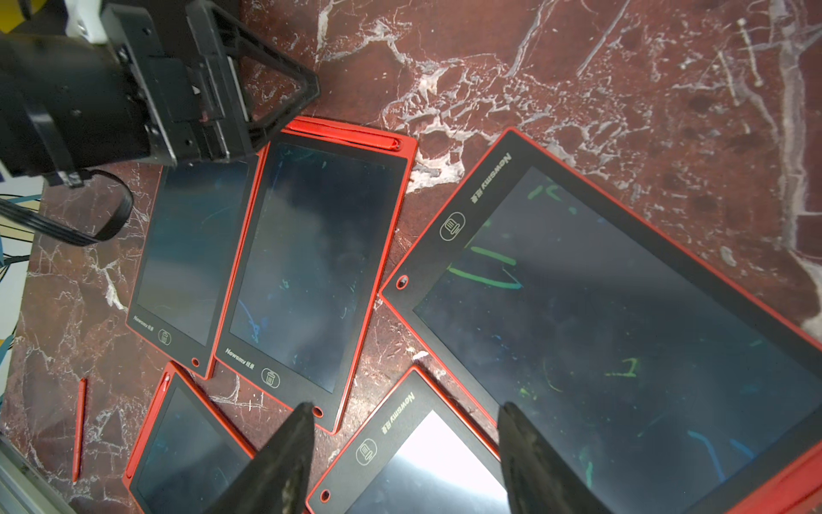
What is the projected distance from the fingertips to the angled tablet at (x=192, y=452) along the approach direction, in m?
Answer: 0.105 m in the pointing direction.
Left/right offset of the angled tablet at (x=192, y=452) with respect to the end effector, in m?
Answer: About 0.205 m left, I think.
